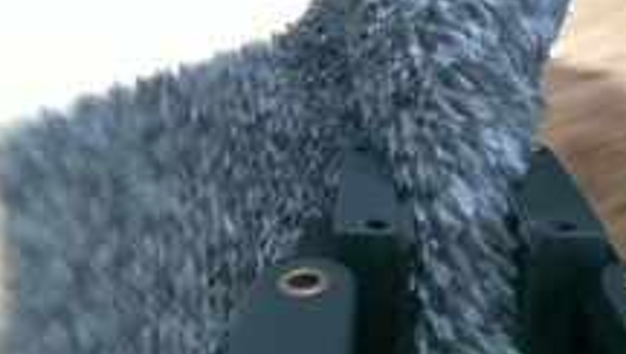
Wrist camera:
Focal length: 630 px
How far does the spot at pixel <256, 340> lie from the point of view of this shot? -> about 6.8 cm
Check: the spot at pixel <586, 56> nearer than 100 cm to camera? -> yep
Estimate the camera's range to the spot at pixel <543, 300>. -> about 8.1 cm
I'd like the distance from the camera to the spot at pixel <505, 1>. -> about 10.2 cm
Please compute the straight-line distance between the spot at pixel <256, 340> and the spot at pixel <337, 105>. -> about 7.9 cm
Would you say the spot at pixel <337, 105> or the spot at pixel <424, 166> is farther from the camera? -> the spot at pixel <337, 105>
How far off is the spot at pixel <311, 242> from whoever took this picture? -> about 9.6 cm
